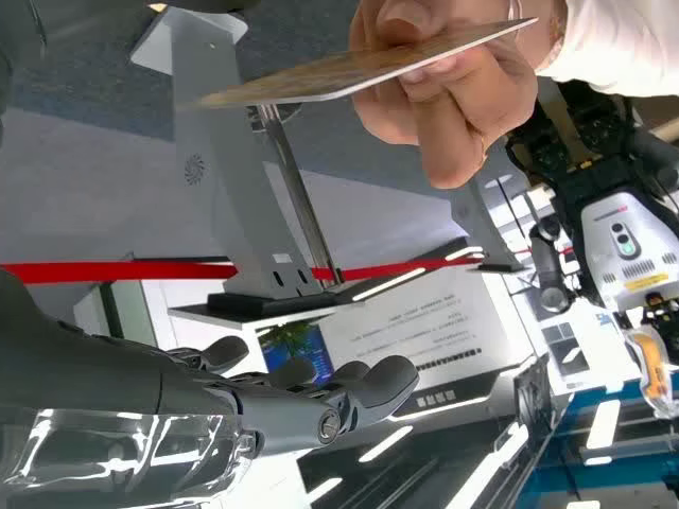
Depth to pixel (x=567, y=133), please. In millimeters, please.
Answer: Approx. 1703 mm.
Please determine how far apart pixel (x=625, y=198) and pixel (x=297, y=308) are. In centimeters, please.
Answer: Approx. 112.2 cm.
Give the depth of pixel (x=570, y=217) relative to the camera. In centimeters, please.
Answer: Approx. 166.5 cm.
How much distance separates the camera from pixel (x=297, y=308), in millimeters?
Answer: Approx. 1204 mm.
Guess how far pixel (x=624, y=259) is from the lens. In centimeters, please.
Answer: Approx. 152.9 cm.
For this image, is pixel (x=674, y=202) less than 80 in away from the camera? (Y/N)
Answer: Y.
